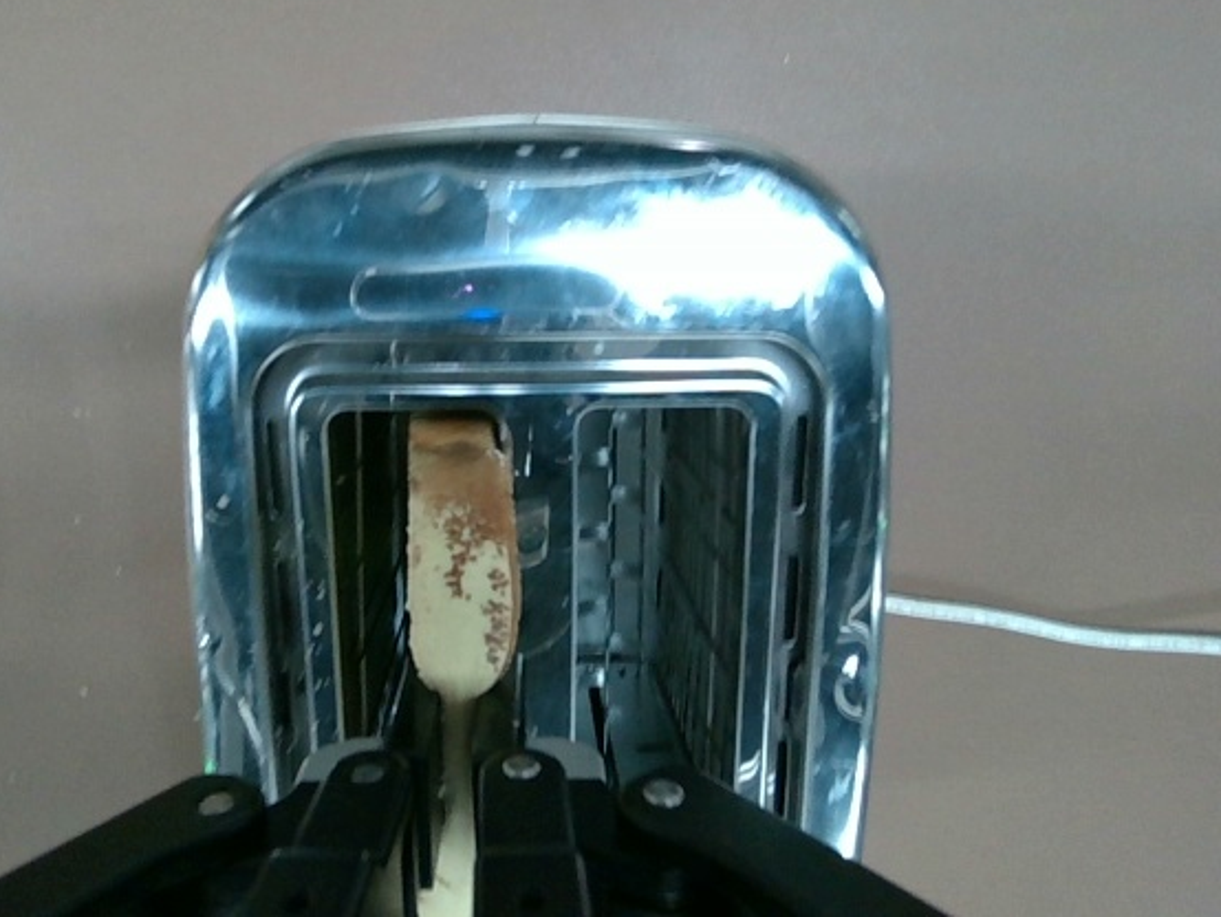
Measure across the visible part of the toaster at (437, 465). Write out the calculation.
True size ≈ 14.7 cm
Edge pixels: (188, 446), (884, 500)
Size in pixels = √((884 − 188)² + (500 − 446)²) = 698 px
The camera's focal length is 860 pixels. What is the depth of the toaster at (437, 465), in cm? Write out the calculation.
Distance = focal length × true size / size in pixels = 860 × 14.7 / 698 = 18.1 cm
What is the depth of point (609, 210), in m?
0.167
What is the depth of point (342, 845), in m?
0.097
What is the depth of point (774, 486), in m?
0.183
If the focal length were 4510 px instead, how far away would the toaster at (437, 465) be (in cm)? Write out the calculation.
Distance = focal length × true size / size in pixels = 4510 × 14.7 / 698 = 95.0 cm
